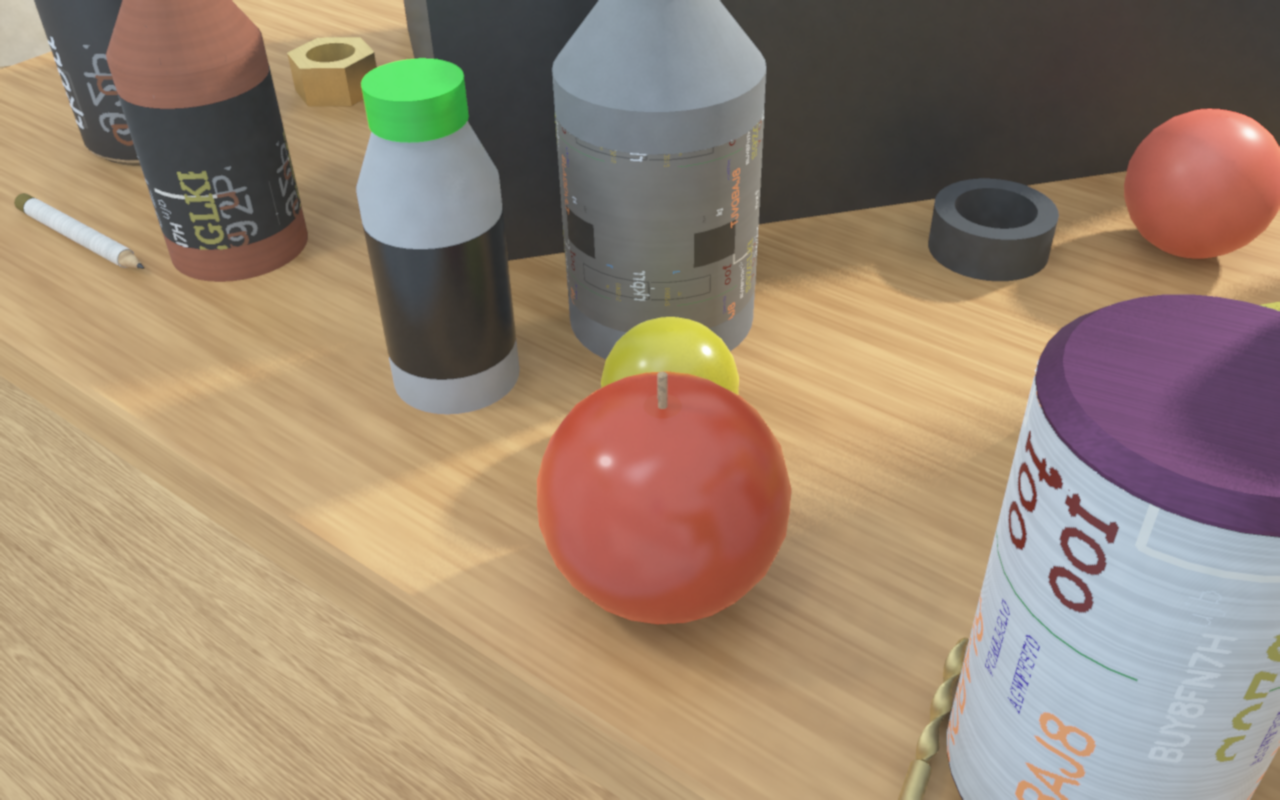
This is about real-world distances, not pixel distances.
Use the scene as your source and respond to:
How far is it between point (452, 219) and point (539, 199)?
0.11m

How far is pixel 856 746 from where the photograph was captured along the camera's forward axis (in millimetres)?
293

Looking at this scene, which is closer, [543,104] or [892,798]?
[892,798]

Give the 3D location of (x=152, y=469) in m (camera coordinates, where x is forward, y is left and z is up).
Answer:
(0.411, 0.172, -0.024)

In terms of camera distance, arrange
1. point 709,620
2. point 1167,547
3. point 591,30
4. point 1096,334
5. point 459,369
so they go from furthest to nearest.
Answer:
point 459,369 > point 591,30 > point 709,620 > point 1096,334 > point 1167,547

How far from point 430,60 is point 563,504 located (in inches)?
5.88

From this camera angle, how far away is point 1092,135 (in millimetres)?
503

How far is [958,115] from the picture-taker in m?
0.48

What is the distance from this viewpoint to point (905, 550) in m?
0.34

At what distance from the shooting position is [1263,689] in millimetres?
212

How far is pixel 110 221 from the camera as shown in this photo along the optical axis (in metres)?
0.50

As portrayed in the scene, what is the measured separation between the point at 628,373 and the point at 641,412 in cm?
5.9

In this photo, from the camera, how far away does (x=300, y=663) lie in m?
1.27

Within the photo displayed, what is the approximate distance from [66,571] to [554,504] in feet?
4.18

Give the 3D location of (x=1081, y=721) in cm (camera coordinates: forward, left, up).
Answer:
(22.9, -8.7, -6.3)

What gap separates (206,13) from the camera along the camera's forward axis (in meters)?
0.41

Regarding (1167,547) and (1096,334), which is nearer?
(1167,547)
